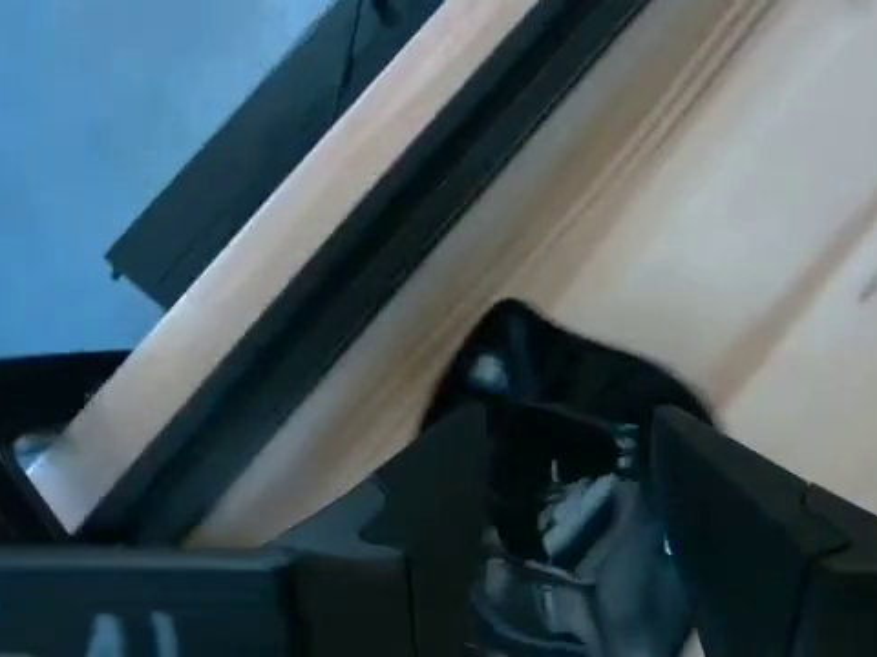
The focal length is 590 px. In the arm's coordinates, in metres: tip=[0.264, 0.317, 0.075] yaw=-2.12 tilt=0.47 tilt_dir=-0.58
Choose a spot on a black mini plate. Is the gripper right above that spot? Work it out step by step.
Black mini plate: at (560, 373)
Where the gripper would land: (562, 426)
Error right in the picture: about 0.000 m
Error up in the picture: about 0.014 m
Picture right, in the arm's axes = (cos(yaw), sin(yaw)) = (cos(-2.12), sin(-2.12)) = (-0.522, -0.853)
Picture up, in the arm's axes = (-sin(yaw), cos(yaw)) = (0.853, -0.522)
Move = error right * picture right + error up * picture up = 0.000 * (-0.522, -0.853) + 0.014 * (0.853, -0.522) = (0.012, -0.007) m
New position = tip + move = (0.264, 0.317) + (0.012, -0.007) = (0.276, 0.310) m
Length of the move = sqrt(0.012^2 + (-0.007)^2) = 0.014 m
Lined up (within 0.02 m)? 0.014 < 0.02, so yes
